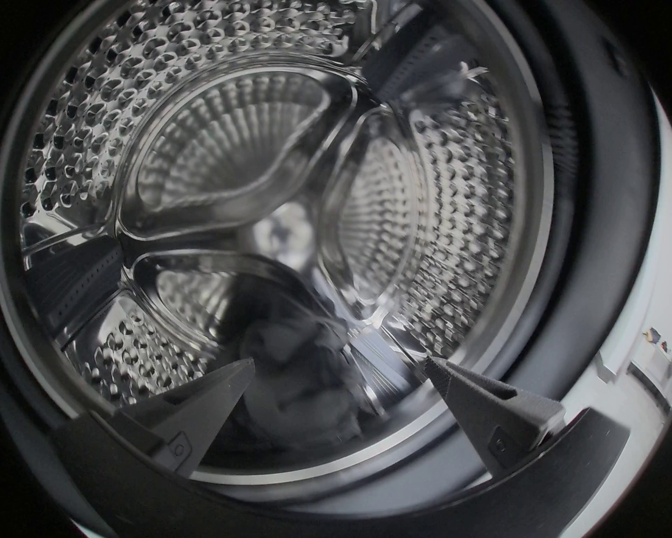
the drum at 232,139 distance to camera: 178 mm
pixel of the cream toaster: cream toaster not found
